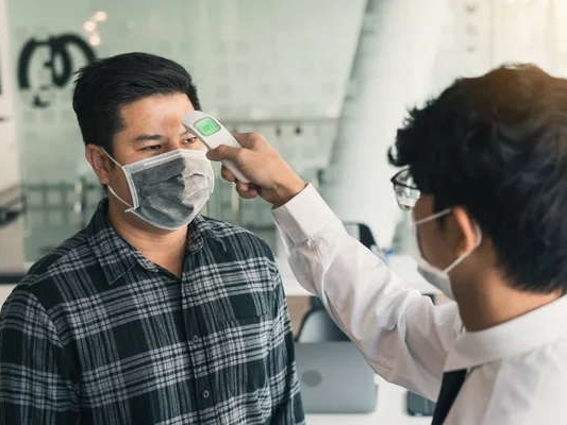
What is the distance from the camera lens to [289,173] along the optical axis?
1227mm

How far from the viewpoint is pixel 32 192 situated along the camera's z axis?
4.66m

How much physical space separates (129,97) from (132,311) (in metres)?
0.40

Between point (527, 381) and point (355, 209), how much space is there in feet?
11.4

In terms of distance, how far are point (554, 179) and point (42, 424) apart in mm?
907

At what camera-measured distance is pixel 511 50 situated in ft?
13.6

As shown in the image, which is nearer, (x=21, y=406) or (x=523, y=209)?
(x=523, y=209)

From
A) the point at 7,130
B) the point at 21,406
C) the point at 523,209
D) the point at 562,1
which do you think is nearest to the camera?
the point at 523,209

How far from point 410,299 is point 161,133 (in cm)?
56

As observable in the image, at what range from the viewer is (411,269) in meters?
3.20

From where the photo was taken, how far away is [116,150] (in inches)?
57.1

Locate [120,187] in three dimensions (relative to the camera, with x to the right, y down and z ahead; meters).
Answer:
(-0.31, -0.05, 1.45)

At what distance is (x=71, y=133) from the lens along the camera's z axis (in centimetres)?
457

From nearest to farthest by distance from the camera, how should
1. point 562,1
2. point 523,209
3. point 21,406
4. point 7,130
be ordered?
1. point 523,209
2. point 21,406
3. point 562,1
4. point 7,130

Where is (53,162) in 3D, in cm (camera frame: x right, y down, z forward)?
(-139, -31, 460)

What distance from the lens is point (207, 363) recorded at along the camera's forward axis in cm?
135

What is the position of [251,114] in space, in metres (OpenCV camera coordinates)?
(-0.19, -0.57, 4.39)

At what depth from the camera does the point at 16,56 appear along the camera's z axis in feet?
14.7

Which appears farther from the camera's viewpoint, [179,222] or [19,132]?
[19,132]

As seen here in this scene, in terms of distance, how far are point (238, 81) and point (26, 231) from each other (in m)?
1.65

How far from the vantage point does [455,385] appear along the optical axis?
3.36ft

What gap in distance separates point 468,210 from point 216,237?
65 cm

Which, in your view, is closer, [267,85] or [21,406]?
[21,406]
